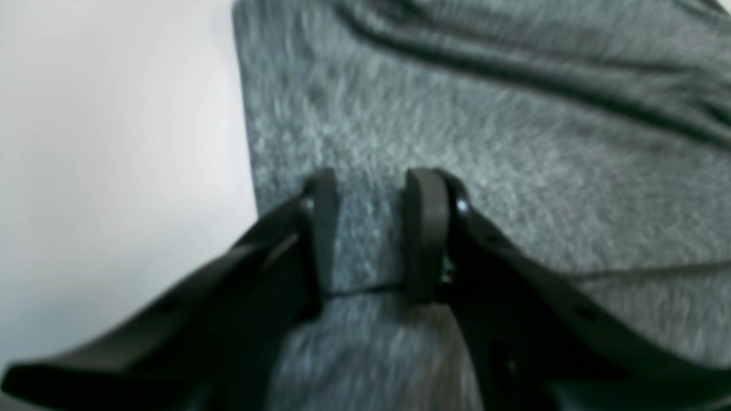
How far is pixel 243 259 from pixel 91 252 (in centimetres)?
6.6

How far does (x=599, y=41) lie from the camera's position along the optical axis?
180mm

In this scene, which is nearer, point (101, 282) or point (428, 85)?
point (101, 282)

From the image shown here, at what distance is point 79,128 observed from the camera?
11.2cm

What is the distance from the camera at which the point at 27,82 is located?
11.2 centimetres

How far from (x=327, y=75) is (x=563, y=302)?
4.72 inches

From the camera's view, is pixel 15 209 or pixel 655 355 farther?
pixel 15 209

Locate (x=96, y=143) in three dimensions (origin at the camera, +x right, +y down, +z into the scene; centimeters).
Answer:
(-9.3, -2.1, 11.1)

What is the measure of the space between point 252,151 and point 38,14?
94 mm

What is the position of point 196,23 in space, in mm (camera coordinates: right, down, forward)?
(-69, -75, 132)

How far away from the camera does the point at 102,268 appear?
101 mm

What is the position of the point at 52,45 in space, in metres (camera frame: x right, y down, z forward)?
(-0.114, -0.058, 0.117)

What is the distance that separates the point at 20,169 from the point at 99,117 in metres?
0.028

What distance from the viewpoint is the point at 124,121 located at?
0.115 metres

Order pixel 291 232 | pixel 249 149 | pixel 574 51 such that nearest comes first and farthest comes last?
pixel 291 232 → pixel 249 149 → pixel 574 51

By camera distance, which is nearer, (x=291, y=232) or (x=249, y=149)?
(x=291, y=232)

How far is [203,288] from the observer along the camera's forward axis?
0.208 feet

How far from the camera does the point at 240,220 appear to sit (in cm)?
11.5

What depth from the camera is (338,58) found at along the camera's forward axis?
0.462 ft

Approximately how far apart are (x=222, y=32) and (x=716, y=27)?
298 mm

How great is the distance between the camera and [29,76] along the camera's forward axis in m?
0.112

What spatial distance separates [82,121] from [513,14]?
203 millimetres

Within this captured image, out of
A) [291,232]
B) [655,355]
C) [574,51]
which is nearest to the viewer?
[655,355]
